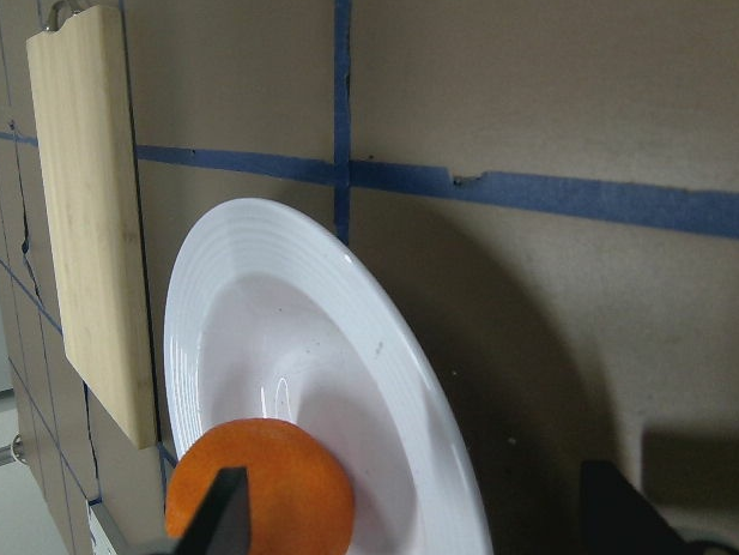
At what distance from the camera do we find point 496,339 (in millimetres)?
170

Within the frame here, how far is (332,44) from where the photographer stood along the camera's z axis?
0.208 meters

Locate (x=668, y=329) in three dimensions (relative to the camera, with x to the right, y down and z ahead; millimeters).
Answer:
(70, 12, 131)

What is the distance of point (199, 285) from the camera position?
260 mm

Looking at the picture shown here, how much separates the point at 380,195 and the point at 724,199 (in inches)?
4.32

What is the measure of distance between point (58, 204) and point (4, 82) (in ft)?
1.100

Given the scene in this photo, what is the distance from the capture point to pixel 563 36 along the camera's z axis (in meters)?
0.139

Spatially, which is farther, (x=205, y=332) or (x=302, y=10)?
(x=205, y=332)

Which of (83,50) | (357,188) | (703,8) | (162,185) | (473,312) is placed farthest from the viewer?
(83,50)

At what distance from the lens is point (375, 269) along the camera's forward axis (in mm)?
209

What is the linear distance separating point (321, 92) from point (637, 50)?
4.85 inches

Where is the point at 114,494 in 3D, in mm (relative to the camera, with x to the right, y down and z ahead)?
(-283, 241, 617)

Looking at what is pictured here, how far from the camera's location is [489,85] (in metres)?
0.158

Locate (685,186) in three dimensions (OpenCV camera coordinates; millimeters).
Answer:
(70, -20, 123)

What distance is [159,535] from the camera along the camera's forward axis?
0.502 meters

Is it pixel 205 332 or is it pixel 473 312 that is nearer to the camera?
pixel 473 312

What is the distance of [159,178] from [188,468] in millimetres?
212

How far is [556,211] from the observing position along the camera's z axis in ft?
0.487

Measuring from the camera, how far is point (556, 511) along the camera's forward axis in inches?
6.42

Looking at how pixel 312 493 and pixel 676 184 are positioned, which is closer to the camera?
pixel 676 184

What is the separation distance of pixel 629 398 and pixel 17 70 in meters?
0.759

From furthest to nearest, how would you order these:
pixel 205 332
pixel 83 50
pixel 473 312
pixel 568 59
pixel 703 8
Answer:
1. pixel 83 50
2. pixel 205 332
3. pixel 473 312
4. pixel 568 59
5. pixel 703 8

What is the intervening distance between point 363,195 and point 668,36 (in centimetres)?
11.2
